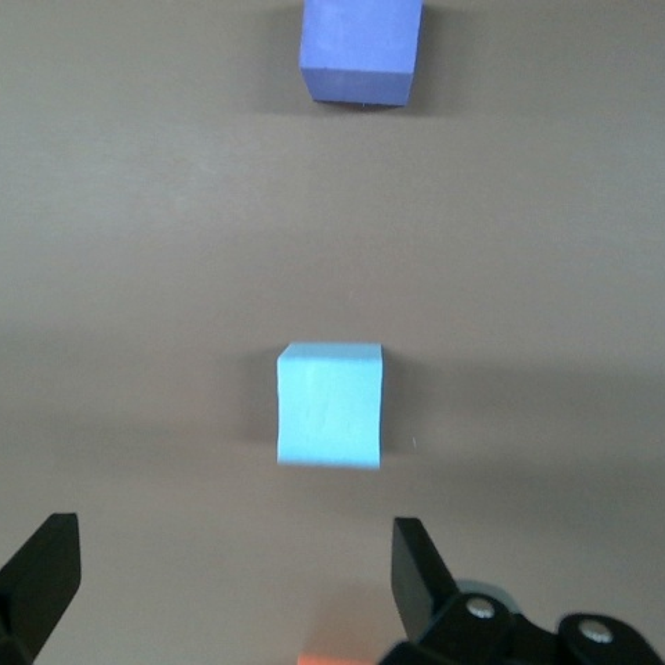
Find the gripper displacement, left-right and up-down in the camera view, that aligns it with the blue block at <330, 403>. 1.7 inches right; 0.2 inches up
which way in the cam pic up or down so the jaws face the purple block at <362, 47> Up
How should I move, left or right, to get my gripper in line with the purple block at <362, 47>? Right
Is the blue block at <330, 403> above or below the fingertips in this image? Above
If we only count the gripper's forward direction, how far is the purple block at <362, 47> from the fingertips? 5.3 inches
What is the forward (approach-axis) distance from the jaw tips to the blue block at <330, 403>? 5.5 inches
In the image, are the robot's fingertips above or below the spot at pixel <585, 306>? Below
